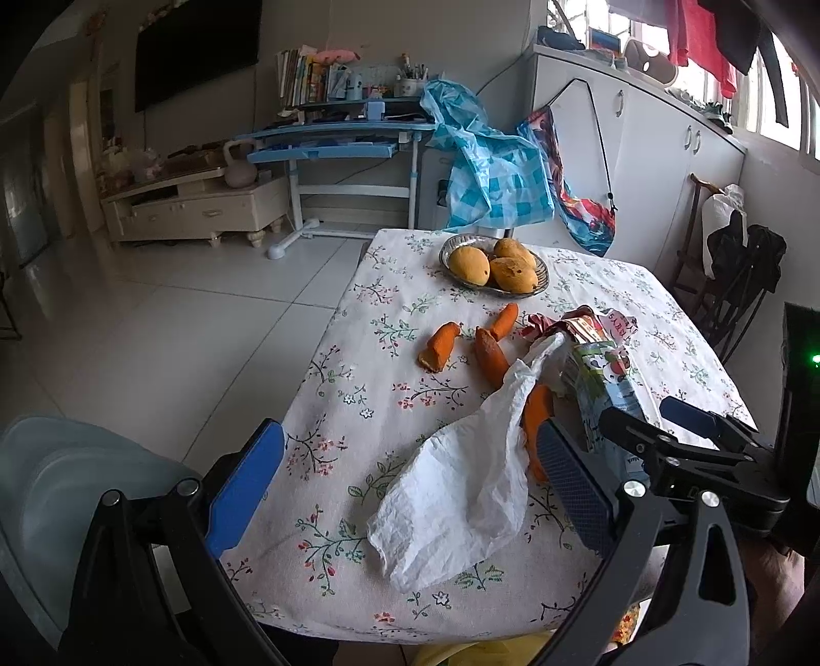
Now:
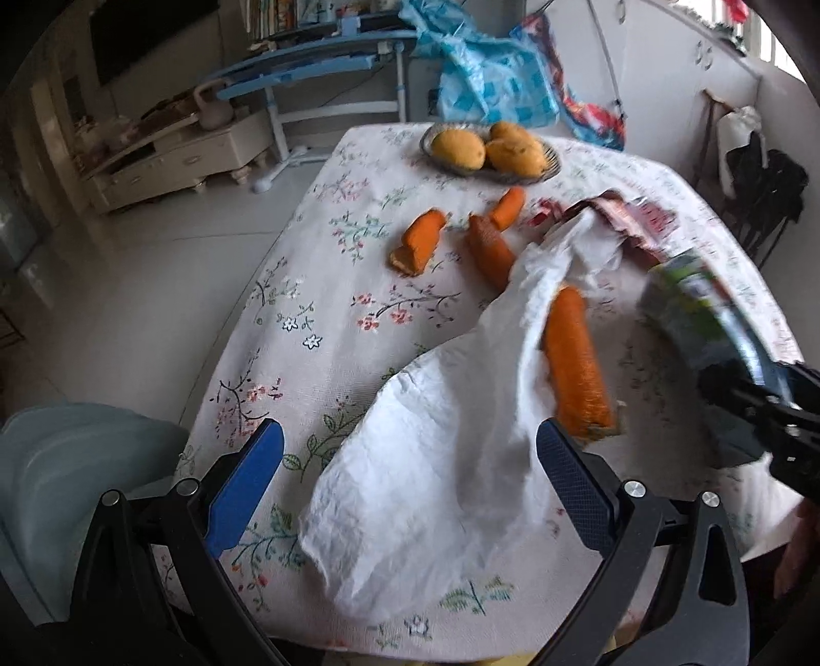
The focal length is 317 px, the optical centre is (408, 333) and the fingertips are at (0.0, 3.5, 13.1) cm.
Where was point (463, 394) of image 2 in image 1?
[470, 453]
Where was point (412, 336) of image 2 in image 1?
[435, 414]
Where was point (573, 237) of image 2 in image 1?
[548, 353]
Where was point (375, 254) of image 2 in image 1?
[408, 353]
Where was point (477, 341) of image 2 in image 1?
[480, 420]
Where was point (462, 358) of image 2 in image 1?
[470, 431]
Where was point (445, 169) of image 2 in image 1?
[458, 282]
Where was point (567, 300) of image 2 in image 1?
[541, 394]
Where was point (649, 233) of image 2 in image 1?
[612, 338]
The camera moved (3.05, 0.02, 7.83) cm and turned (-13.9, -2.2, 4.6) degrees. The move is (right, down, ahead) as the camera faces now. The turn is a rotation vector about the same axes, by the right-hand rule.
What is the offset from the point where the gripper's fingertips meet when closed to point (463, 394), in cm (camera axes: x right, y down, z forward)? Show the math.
In image 1: (470, 453)
Lens distortion: too large to triangulate
Depth by eye: about 12.8 cm
Right of the camera = (x - centre x) * depth / focal length = (463 - 408) * 12.8 / 317 = 2.2 cm
Down from the camera = (y - centre y) * depth / focal length = (394 - 333) * 12.8 / 317 = 2.5 cm
From the fingertips = (right, down, depth) - fingertips = (2.2, 2.5, 12.8) - (0.0, 3.5, 13.1) = (2.2, -1.0, -0.3) cm
Between the fingers? maybe
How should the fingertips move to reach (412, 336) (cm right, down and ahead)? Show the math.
In image 1: (435, 414)
Lens distortion: small
Corrected for the turn = (435, 414) rotated by (13.9, 2.2, -4.6) degrees = (450, 333)
Parallax in x = 450 - 412 = 38 px
Pixels from centre = 450 - 408 = 42 px
Depth = (focal length * move right - pixels from centre * move ahead) / parallax = (317 * 3.05 - 42 * 7.83) / 38 = (966.85 - 328.86) / 38 = 637.99 / 38 = 16.8 cm
Right of the camera = (x - centre x) * depth / focal length = (412 - 408) * 16.8 / 317 = 0.2 cm
Down from the camera = (y - centre y) * depth / focal length = (336 - 333) * 16.8 / 317 = 0.2 cm
From the fingertips = (right, down, depth) - fingertips = (0.2, 0.2, 16.8) - (0.0, 3.5, 13.1) = (0.2, -3.3, 3.7) cm
Between the fingers? no
